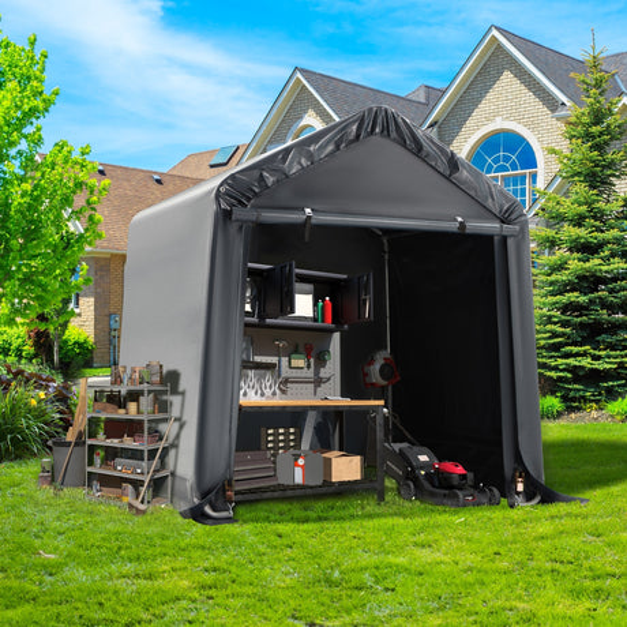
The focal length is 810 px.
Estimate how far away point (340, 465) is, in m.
7.00
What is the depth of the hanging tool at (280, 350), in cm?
783.2
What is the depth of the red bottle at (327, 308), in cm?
785.2
